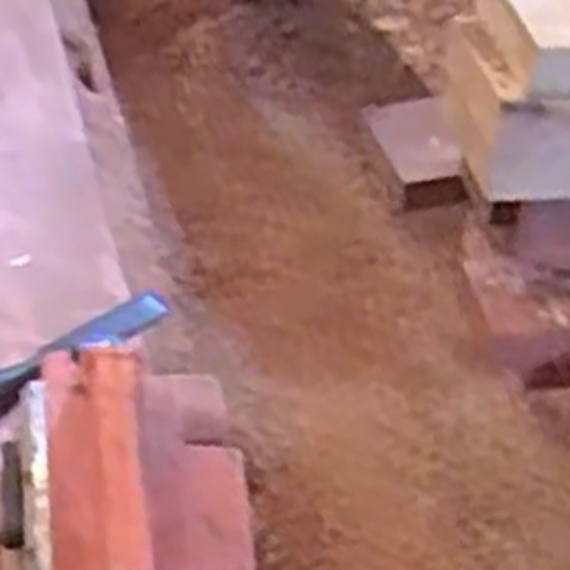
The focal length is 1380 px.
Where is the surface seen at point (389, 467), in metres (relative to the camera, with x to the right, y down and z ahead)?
(0.091, 0.158, 1.196)

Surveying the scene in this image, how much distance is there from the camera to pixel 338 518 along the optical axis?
3.885ft

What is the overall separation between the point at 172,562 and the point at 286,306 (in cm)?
72.2

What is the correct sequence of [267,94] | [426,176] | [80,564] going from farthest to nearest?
[267,94] → [426,176] → [80,564]

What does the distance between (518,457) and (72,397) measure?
523 millimetres

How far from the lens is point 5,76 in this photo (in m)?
1.432

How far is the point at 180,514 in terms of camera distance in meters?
0.831

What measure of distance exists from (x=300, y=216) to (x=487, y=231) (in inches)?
22.96

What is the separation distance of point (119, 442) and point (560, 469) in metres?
0.582

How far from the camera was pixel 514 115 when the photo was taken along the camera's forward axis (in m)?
0.842

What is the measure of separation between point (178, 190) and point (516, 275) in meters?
0.802

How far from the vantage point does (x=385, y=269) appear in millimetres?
1593

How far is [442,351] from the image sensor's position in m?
1.350

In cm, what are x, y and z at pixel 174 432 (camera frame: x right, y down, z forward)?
(-6.8, 9.1, 84.7)

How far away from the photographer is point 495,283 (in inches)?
37.14

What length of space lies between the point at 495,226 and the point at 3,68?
2.022 feet

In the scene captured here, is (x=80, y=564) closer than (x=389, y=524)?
Yes

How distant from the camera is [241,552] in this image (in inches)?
32.35

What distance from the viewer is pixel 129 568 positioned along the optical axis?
0.726m

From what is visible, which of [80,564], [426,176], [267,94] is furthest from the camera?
[267,94]

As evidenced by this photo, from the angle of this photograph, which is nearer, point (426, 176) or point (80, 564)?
point (80, 564)

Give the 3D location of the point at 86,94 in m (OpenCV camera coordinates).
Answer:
(-0.204, -0.195, 1.438)
